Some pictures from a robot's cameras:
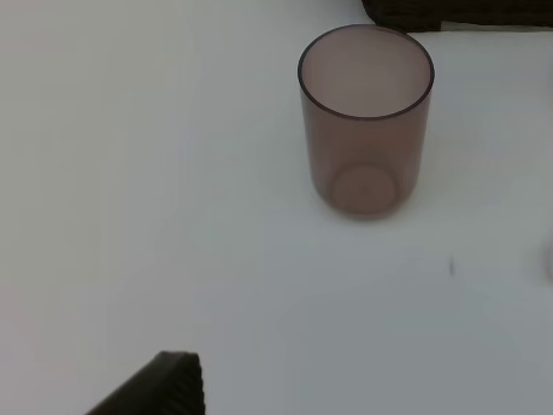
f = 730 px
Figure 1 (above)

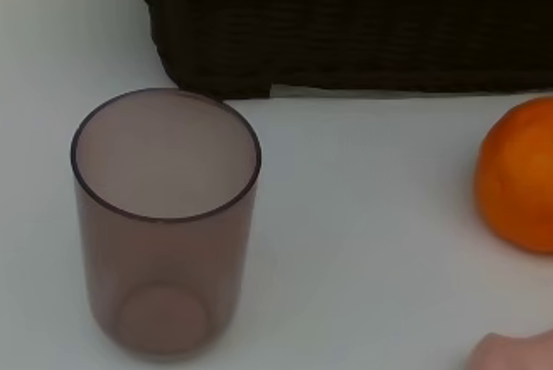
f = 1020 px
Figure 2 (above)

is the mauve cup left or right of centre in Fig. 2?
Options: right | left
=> left
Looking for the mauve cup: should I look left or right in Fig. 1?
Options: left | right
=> right
